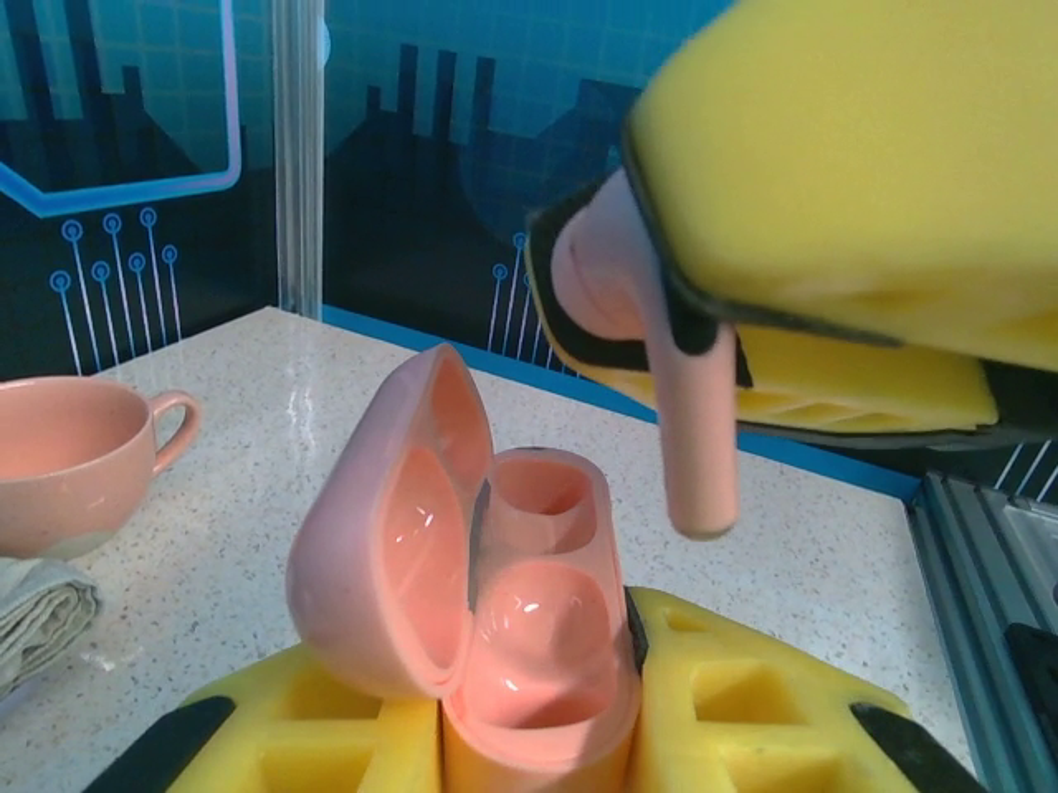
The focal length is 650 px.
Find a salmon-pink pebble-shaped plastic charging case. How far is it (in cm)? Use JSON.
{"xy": [453, 574], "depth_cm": 7.4}
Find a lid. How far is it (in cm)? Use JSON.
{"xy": [381, 554], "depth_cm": 5.6}
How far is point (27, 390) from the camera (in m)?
0.401
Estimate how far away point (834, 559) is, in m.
0.489
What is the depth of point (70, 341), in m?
0.551
